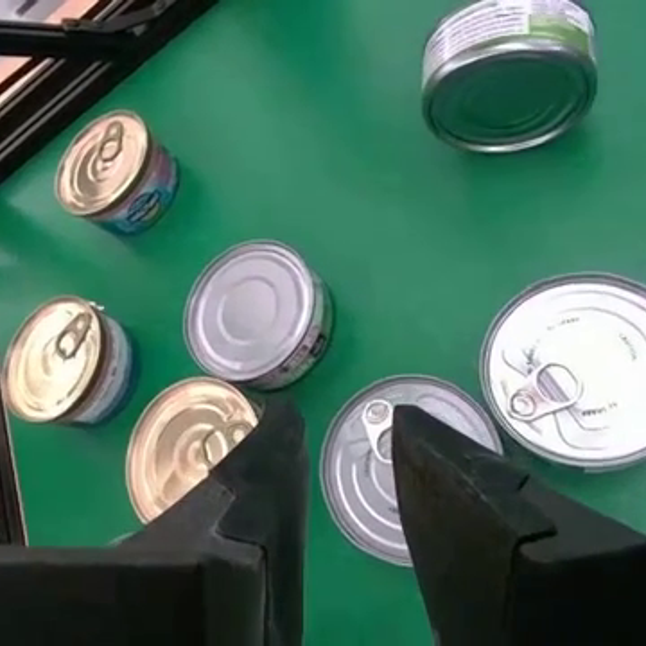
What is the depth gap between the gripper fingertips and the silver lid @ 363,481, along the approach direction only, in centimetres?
Around 13.7cm.
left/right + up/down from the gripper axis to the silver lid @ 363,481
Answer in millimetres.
22mm to the right, then 110mm down.
